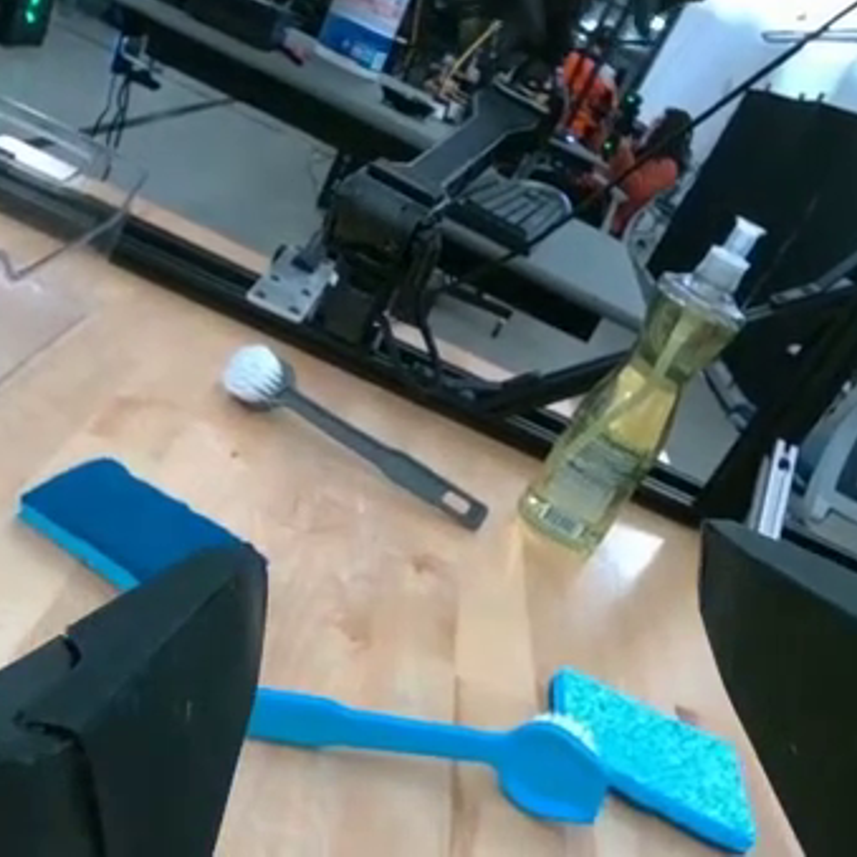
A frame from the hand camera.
- To help a person at the camera spot the brush handle @ (400, 466), should I tell them it's right or left of the blue sponge @ (671, 764)?
- left
- If I stand where the camera is, which way do I move my hand to go from the brush handle @ (400, 466) to the blue sponge @ (671, 764), right or left?
- right
